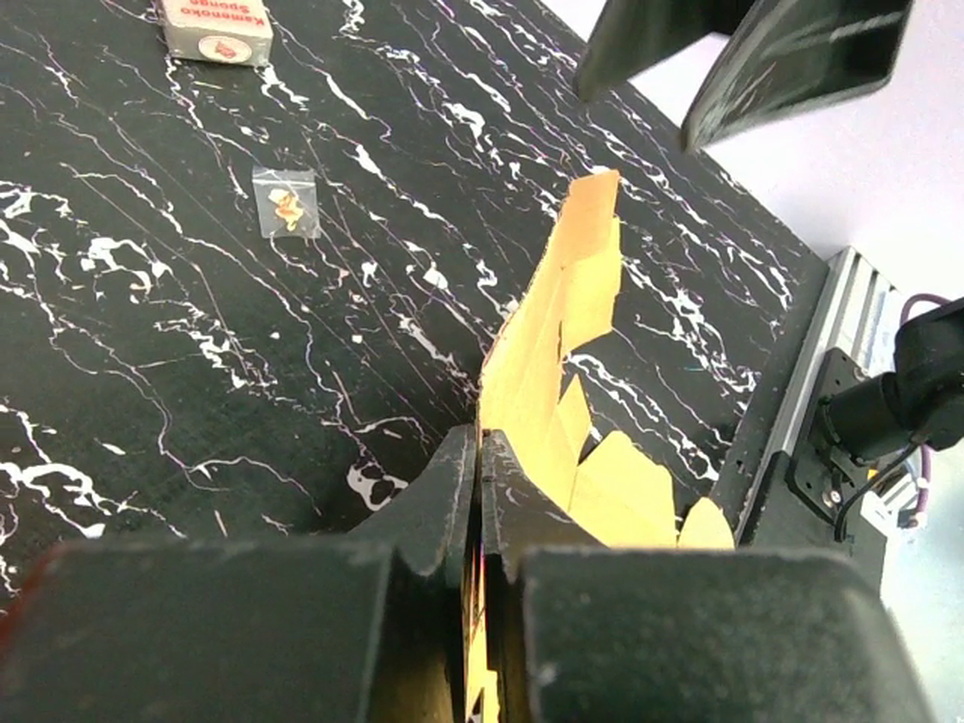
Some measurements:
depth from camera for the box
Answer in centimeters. 40.2
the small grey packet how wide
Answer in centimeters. 3.8
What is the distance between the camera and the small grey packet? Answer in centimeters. 38.3
